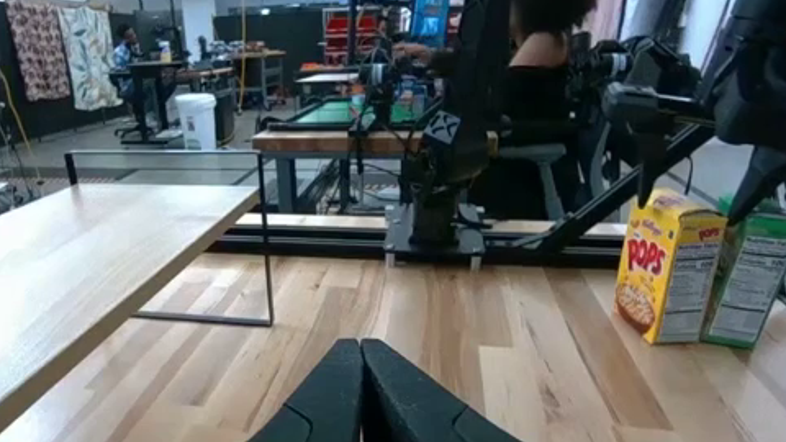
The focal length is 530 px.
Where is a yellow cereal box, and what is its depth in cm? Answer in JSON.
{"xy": [675, 233], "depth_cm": 45.4}
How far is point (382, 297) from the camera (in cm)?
61.2
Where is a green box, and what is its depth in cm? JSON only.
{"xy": [762, 241], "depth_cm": 44.1}
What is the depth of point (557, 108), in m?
1.660
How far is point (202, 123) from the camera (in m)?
5.033
